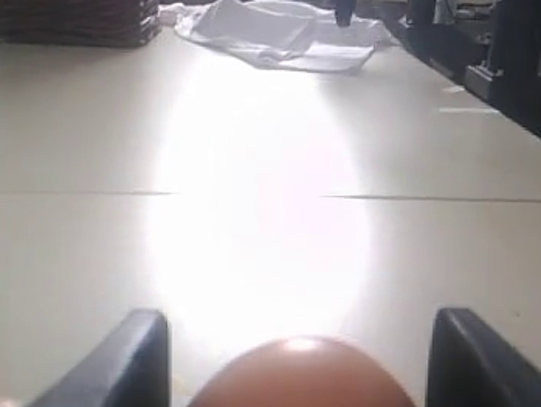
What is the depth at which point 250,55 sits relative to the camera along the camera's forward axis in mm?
1124

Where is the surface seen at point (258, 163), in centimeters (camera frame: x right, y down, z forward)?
(-1.0, -3.3, 64.4)

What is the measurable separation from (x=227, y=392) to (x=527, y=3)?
0.848m

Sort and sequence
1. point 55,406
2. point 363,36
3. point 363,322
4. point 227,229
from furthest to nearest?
point 363,36 → point 227,229 → point 363,322 → point 55,406

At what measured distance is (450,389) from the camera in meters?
0.103

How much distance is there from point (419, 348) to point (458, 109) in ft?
1.720

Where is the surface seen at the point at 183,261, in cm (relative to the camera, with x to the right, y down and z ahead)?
(-5.2, 3.5, 46.1)

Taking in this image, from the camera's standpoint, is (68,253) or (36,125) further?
(36,125)

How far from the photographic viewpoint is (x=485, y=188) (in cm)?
58.8

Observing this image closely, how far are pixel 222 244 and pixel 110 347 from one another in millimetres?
381

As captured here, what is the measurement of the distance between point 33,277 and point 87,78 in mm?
577

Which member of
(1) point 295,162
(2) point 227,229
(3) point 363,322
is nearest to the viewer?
(3) point 363,322

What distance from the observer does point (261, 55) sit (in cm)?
111.6

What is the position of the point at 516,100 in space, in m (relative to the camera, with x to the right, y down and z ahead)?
(0.297, -0.124, 0.908)

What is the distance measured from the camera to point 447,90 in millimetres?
943

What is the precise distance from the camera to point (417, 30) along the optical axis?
1.436 m

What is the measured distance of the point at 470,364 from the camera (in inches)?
3.75

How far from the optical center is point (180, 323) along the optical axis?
39.0 centimetres

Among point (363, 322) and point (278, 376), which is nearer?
point (278, 376)

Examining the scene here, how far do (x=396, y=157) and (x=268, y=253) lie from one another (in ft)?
0.775

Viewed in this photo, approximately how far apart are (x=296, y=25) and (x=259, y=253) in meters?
0.810

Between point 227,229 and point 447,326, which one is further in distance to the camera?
point 227,229

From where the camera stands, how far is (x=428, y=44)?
4.312 feet
